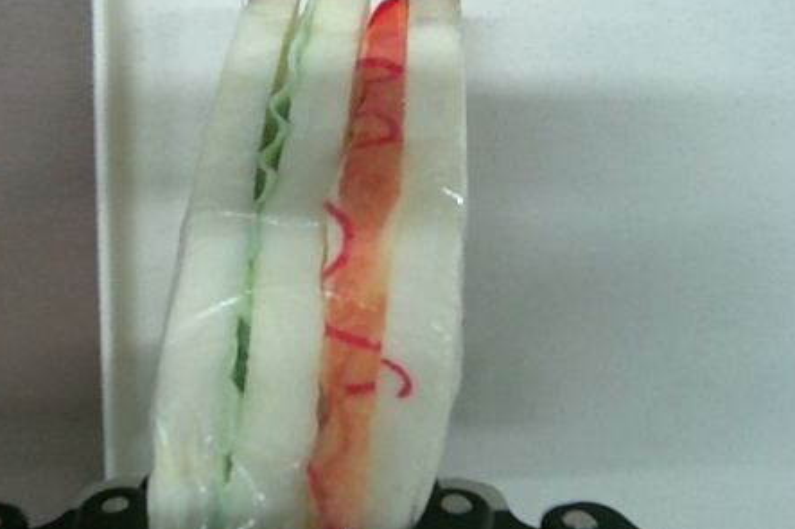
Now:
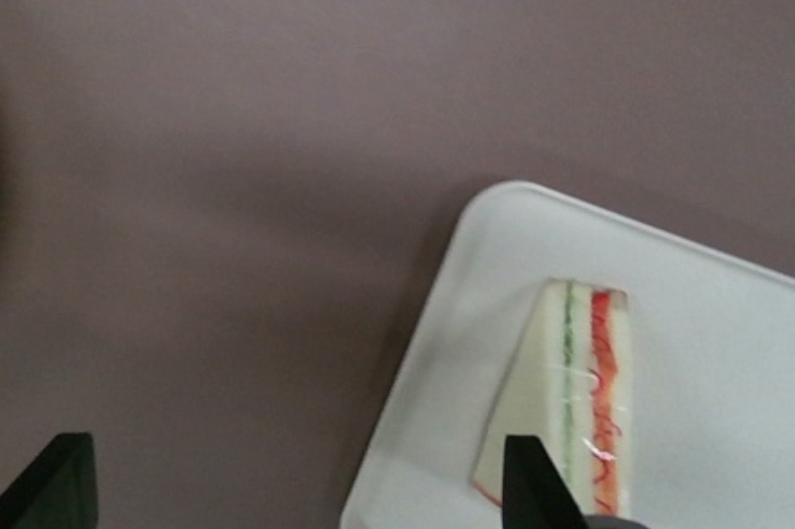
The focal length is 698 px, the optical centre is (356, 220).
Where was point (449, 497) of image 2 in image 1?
hidden
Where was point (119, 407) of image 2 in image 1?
out of view
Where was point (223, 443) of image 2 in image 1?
out of view
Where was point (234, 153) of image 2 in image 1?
out of view
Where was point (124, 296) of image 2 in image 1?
out of view
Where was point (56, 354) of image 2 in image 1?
out of view
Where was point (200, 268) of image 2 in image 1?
out of view
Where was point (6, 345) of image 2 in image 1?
out of view
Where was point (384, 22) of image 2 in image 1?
out of view
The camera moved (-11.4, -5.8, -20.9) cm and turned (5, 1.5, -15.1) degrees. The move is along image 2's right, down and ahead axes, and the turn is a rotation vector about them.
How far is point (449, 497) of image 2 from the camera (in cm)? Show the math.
In image 1: hidden, so can't triangulate
Depth by eye ~ 43.8 cm
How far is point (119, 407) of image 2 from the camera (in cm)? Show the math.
In image 1: out of view, so can't triangulate
Depth by eye ~ 42.9 cm
